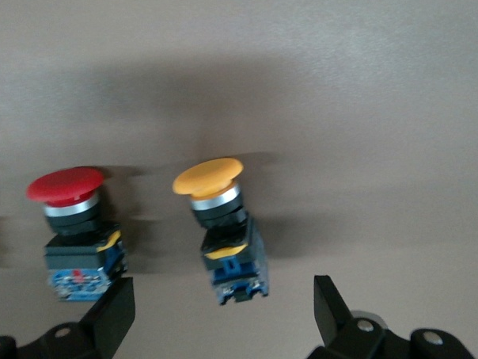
<question>What left-right and up-down translation of the end effector aligns it with the button at x=223, y=217, leaving depth alone? Spell it out.</question>
<answer>left by zero centimetres, up by three centimetres</answer>
<question>Report the depth value at the button at x=223, y=217. Spell it out.</question>
<answer>seventeen centimetres</answer>
